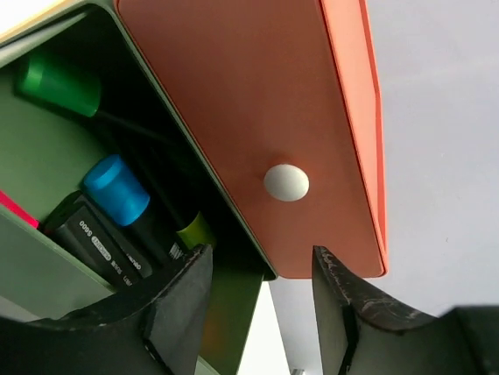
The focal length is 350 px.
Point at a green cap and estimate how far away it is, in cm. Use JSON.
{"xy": [49, 79], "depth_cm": 15.6}
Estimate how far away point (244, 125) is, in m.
0.150
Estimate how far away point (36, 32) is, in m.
0.121
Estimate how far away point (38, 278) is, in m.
0.121
